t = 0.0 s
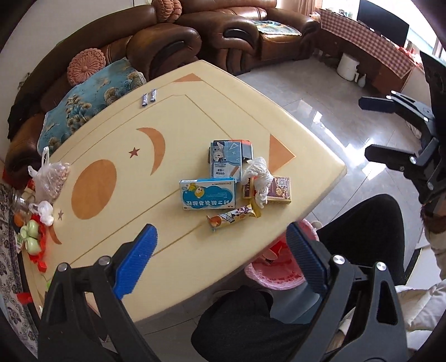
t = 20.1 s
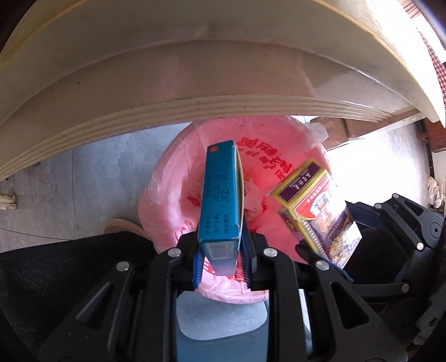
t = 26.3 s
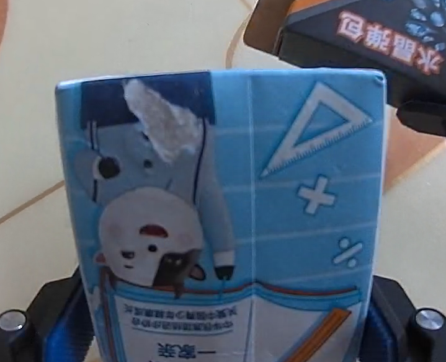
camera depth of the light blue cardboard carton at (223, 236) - 2.8in.
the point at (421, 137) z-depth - 8.5in.
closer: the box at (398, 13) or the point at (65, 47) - The box at (398, 13).
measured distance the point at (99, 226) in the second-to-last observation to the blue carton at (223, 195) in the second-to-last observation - 19.7in.
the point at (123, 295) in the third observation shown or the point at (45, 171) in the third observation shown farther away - The point at (45, 171) in the third observation shown.
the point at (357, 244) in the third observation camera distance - 3.0in.
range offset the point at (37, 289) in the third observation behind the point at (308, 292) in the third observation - 4.7in.
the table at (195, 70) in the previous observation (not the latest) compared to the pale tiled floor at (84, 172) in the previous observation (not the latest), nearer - The table.
